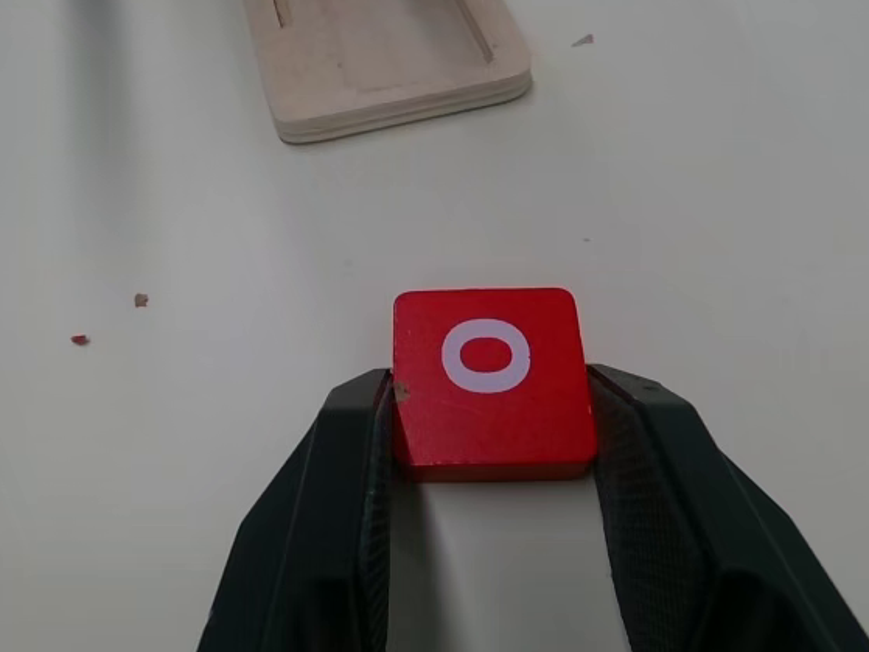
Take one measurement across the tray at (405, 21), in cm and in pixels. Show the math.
True span ≈ 6.3 cm
Opposite edges: (255, 54), (502, 1)
Span in pixels = √((502 − 255)² + (54 − 1)²) = 253 px
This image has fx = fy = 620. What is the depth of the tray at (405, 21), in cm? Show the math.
Distance from the camera = focal length × true span ÷ span in pixels = 620 × 6.3 ÷ 253 = 15.4 cm
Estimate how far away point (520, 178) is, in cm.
13.4
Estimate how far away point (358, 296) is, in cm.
12.0
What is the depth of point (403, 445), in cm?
9.0
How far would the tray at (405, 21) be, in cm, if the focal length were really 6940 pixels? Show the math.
Distance from the camera = focal length × true span ÷ span in pixels = 6940 × 6.3 ÷ 253 = 172.8 cm
